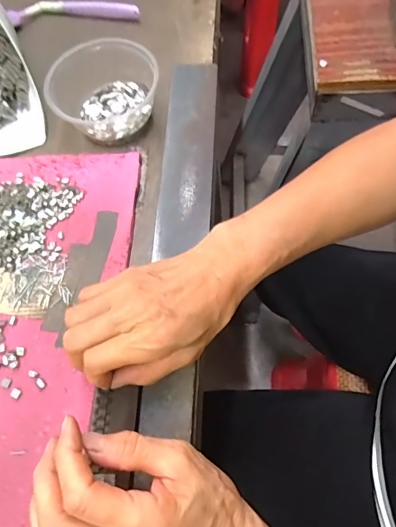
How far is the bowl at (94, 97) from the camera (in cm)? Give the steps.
Edges: (43, 91), (155, 91)
Actual span: about 11.1 cm
Span in pixels = 155 - 43 = 112 px
Focal length: about 410 px
Depth = focal length * actual span / span in pixels = 410 * 11.1 / 112 = 40.6 cm
